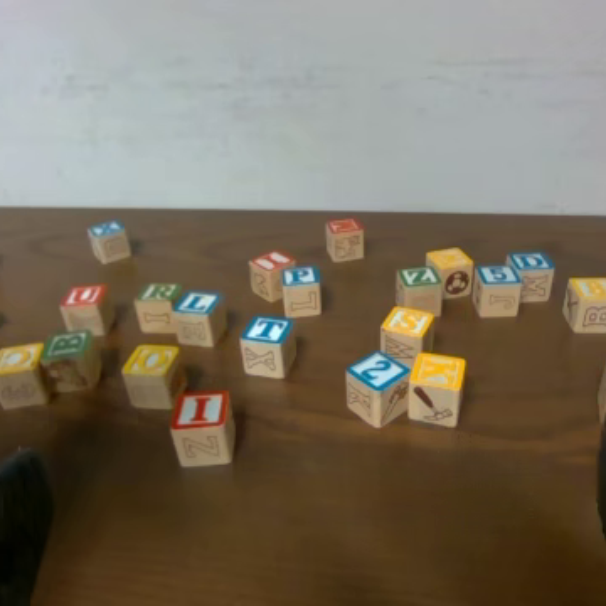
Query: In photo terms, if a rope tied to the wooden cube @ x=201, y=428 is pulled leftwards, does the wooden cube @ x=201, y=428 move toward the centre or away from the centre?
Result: away from the centre
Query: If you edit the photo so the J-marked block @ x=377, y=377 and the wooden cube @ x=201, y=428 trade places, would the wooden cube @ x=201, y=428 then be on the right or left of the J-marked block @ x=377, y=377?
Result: right
